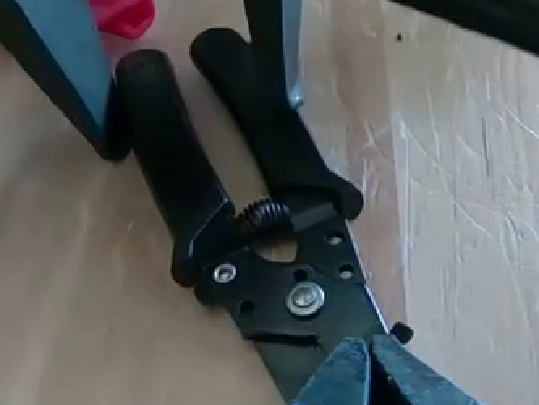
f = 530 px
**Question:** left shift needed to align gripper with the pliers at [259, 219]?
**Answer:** Yes

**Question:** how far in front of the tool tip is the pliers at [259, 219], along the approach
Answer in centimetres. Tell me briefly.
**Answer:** Roughly 5.3 centimeters.

